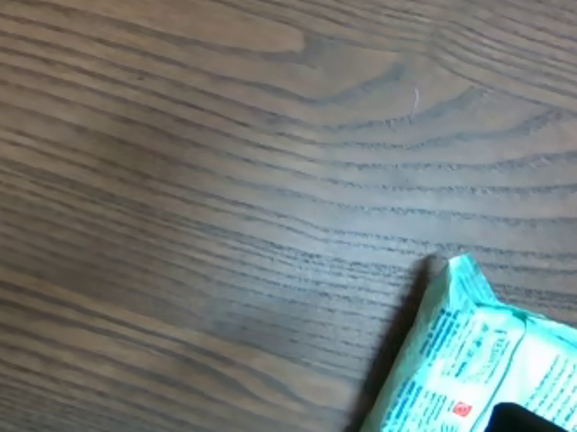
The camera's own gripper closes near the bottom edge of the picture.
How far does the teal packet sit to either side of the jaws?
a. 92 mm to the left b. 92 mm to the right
b.
